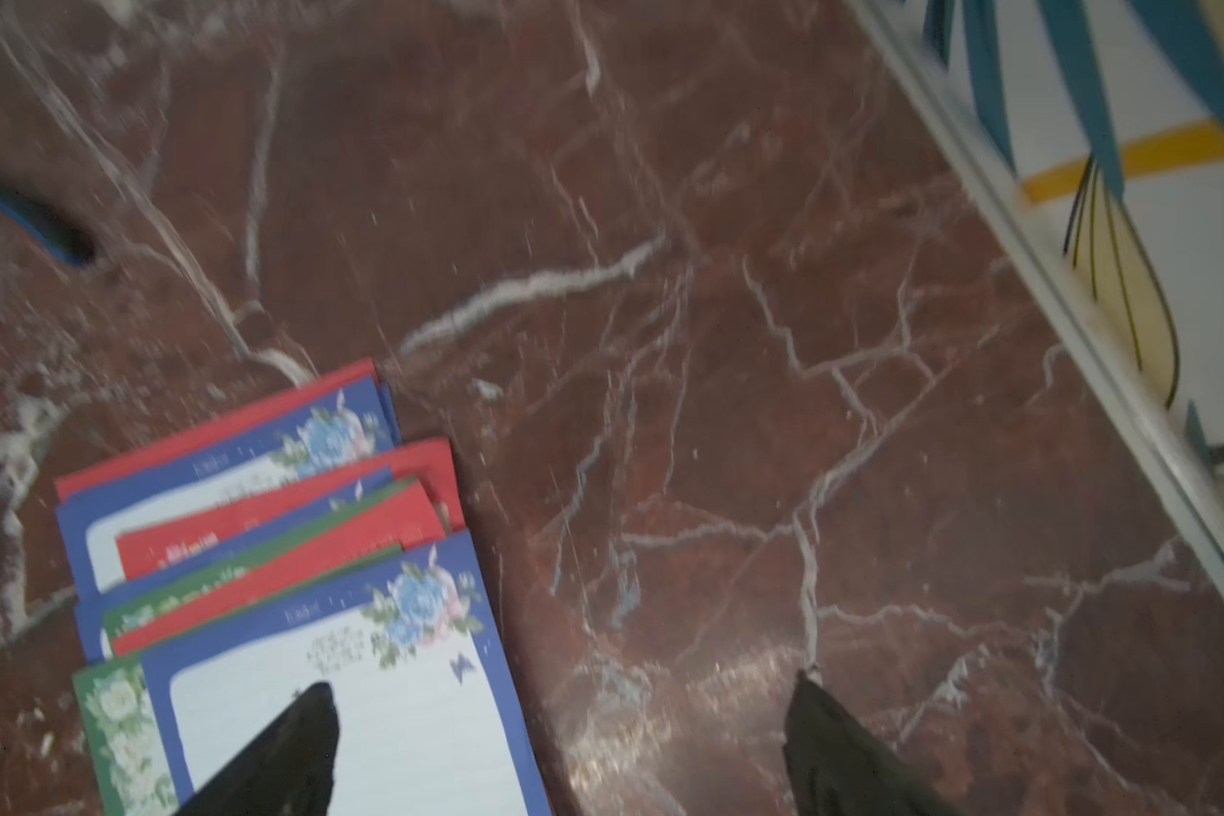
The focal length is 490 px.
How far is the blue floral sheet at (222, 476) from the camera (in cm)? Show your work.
Real span ≈ 17.5 cm
Edge pixels: (68, 555), (385, 395)
Apparent span = √((385 - 68)² + (555 - 395)²) = 355 px
Depth = focal length · real span / apparent span = 490 · 17.5 / 355 = 24.2 cm
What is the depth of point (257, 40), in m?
0.246
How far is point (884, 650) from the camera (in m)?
0.208
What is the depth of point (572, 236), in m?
0.228
